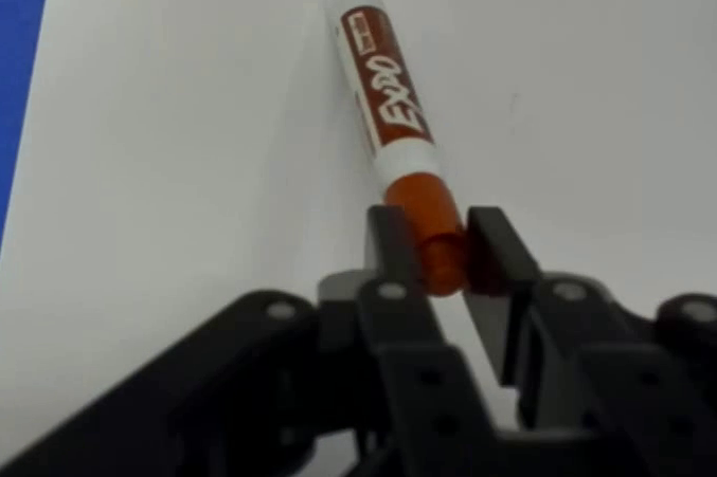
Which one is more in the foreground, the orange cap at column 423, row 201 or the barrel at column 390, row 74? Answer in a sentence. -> Of the orange cap at column 423, row 201 and the barrel at column 390, row 74, the lower depth value goes to the orange cap.
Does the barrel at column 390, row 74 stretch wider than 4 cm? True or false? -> false
